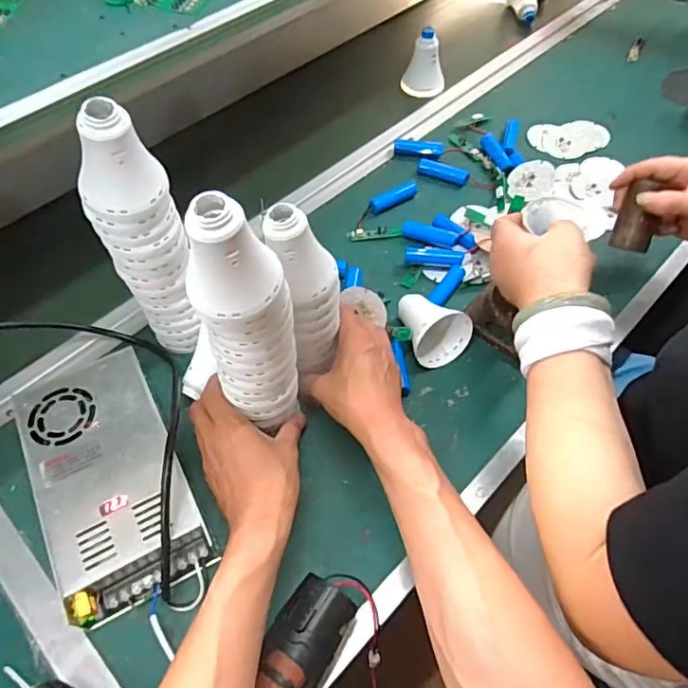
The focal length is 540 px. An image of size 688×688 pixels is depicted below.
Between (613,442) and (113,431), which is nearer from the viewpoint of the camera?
(613,442)

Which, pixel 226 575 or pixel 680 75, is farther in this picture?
pixel 680 75

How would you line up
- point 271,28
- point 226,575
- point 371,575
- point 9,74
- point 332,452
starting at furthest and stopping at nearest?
point 9,74
point 271,28
point 332,452
point 371,575
point 226,575

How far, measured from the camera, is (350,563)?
460mm

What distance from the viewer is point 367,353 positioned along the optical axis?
18.94 inches

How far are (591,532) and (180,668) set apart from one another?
0.271 meters

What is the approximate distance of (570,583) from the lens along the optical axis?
357mm

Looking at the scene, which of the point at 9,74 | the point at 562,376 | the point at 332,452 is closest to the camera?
the point at 562,376

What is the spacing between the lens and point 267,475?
422 mm

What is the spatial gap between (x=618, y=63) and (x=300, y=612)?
923 mm

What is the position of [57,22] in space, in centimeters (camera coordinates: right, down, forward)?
(-50.2, -56.4, 94.1)

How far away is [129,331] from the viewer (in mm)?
589

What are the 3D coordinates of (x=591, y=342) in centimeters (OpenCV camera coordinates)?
(18.3, -0.1, 39.7)

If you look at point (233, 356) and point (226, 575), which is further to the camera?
point (233, 356)

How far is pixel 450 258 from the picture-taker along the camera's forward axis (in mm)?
628

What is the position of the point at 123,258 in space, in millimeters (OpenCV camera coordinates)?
(-186, -72, 453)

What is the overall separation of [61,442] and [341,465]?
0.250m

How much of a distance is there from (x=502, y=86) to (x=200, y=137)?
462mm

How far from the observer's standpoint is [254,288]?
1.132 feet

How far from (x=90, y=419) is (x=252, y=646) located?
0.828 feet

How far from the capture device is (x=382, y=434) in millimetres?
428

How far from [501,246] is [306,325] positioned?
18.1 centimetres

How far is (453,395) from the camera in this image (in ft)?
1.808
